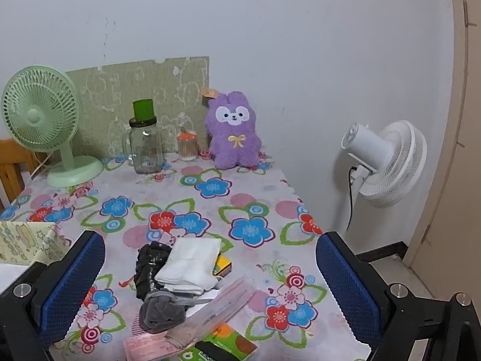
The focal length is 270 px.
> Does the white floor fan appear somewhere other than right of the photo's centre?
no
> Splitting the image down the middle, would the left piece hold less or more of the white floor fan than the right piece?
less
